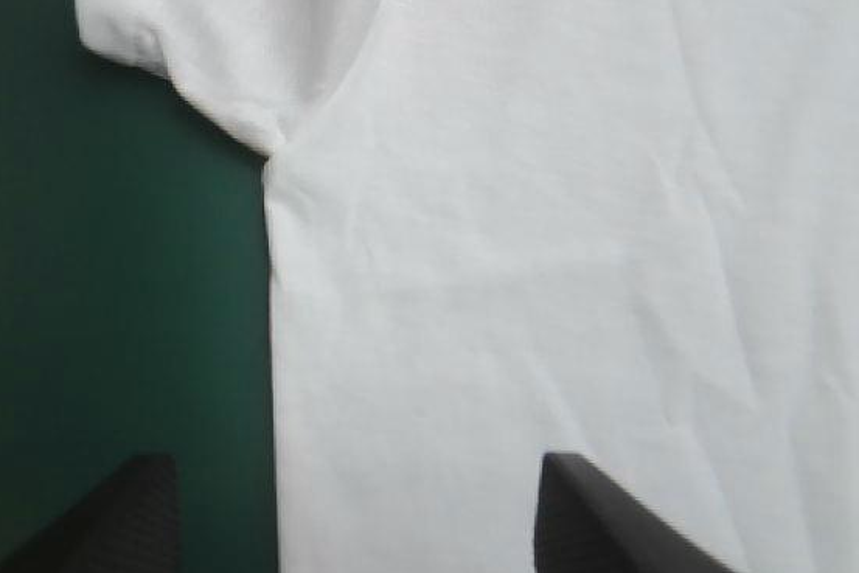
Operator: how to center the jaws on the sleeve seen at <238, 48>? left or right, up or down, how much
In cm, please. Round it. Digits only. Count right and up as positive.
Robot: [-3, +6]
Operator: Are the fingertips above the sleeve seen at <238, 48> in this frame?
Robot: no
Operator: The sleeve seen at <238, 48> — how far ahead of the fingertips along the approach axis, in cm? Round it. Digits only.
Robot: 12
